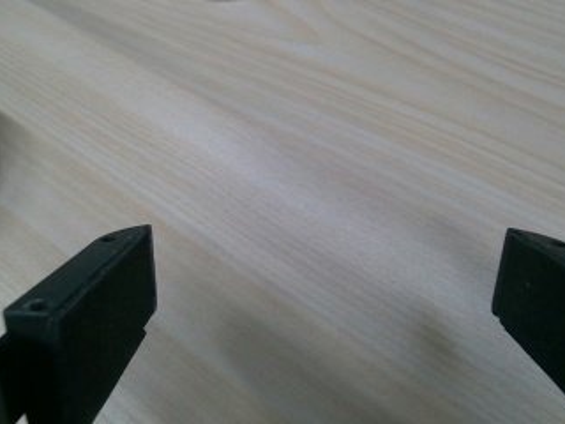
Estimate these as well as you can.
| the surface at x=182, y=405 camera depth | 0.109 m. |
| camera depth of the surface at x=408, y=83 | 0.156 m. |
| estimated depth of the surface at x=235, y=382 | 0.111 m. |
| estimated depth of the surface at x=71, y=75 | 0.166 m. |
| depth reading for the surface at x=366, y=377 | 0.110 m. |
| the surface at x=354, y=368 depth estimate | 0.111 m. |
